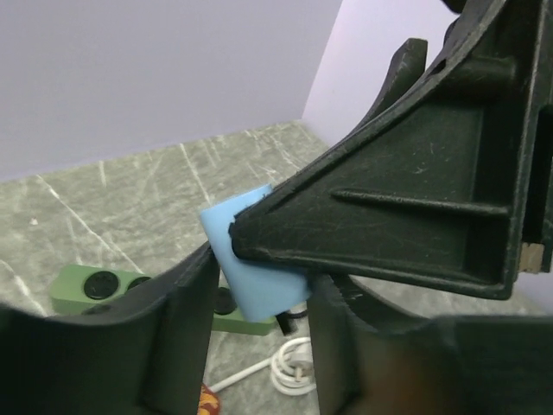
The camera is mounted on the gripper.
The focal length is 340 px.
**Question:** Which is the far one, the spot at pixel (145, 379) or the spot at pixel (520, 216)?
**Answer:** The spot at pixel (520, 216) sits farther back.

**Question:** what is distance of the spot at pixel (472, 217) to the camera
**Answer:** It's about 102 mm away.

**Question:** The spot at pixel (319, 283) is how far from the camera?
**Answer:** 98 mm or so.

